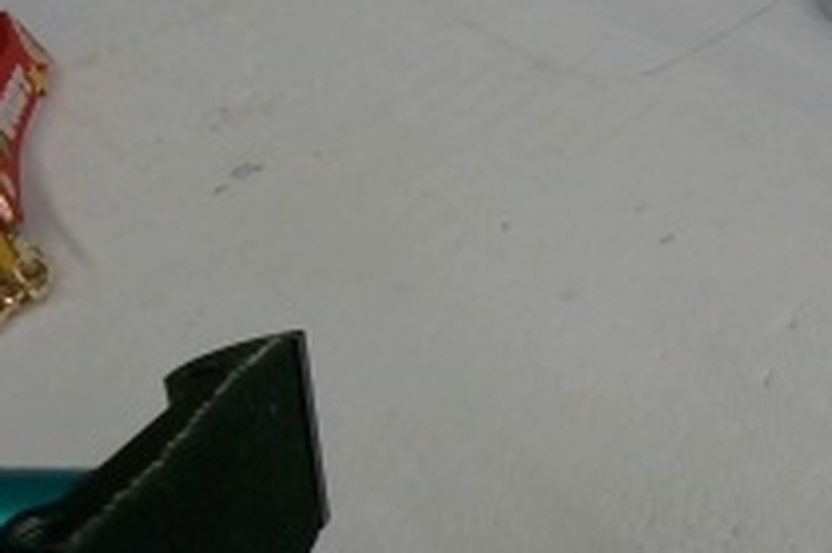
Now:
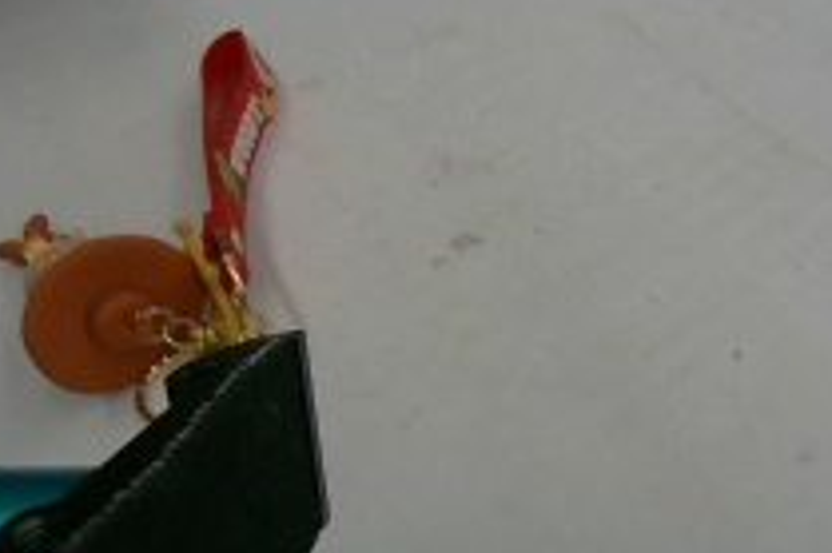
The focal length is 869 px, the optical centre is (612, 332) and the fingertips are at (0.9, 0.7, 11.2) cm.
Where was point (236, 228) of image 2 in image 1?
[8, 176]
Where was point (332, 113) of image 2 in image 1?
[108, 82]
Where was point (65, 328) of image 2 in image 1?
out of view
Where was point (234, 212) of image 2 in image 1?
[3, 162]
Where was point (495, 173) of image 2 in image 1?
[272, 113]
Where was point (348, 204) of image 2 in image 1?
[127, 154]
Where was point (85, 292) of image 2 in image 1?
out of view
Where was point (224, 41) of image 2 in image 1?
out of view
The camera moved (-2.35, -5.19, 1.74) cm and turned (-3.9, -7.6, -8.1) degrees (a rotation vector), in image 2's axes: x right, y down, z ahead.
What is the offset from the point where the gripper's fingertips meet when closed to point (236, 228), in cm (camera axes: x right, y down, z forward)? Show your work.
Match in image 1: (8, 176)
Lens distortion: small
With the camera's turn undone = (8, 176) rotated by (3.9, 7.6, 8.1) degrees = (186, 57)
Shift in y = 57 - 228 = -171 px
Pixels from centre = 57 - 332 = -275 px
Depth = (focal length * move down - pixels from centre * move ahead) / shift = (869 * (-5.19) - (-275) * 1.74) / (-171) = (-4510.11 - (-478.5)) / (-171) = -4031.61 / (-171) = 23.6 cm
Right of the camera = (x - centre x) * depth / focal length = (236 - 612) * 23.6 / 869 = -10.2 cm
Down from the camera = (y - centre y) * depth / focal length = (228 - 332) * 23.6 / 869 = -2.8 cm
From the fingertips = (right, down, depth) - fingertips = (-10.2, -2.8, 23.6) - (0.9, 0.7, 11.2) = (-11.1, -3.5, 12.4) cm
Would closing now pinch that exact spot? no
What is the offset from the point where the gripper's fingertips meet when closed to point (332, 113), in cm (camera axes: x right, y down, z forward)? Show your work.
Match in image 1: (108, 82)
Lens distortion: small
With the camera's turn undone = (108, 82) rotated by (3.9, 7.6, 8.1) degrees = (283, -24)
Shift in y = -24 - 113 = -137 px
Pixels from centre = -24 - 332 = -356 px
Depth = (focal length * move down - pixels from centre * move ahead) / shift = (869 * (-5.19) - (-356) * 1.74) / (-137) = (-4510.11 - (-619.44)) / (-137) = -3890.67 / (-137) = 28.4 cm
Right of the camera = (x - centre x) * depth / focal length = (332 - 612) * 28.4 / 869 = -9.2 cm
Down from the camera = (y - centre y) * depth / focal length = (113 - 332) * 28.4 / 869 = -7.2 cm
From the fingertips = (right, down, depth) - fingertips = (-9.2, -7.2, 28.4) - (0.9, 0.7, 11.2) = (-10.1, -7.9, 17.2) cm
Would closing now pinch that exact spot? no
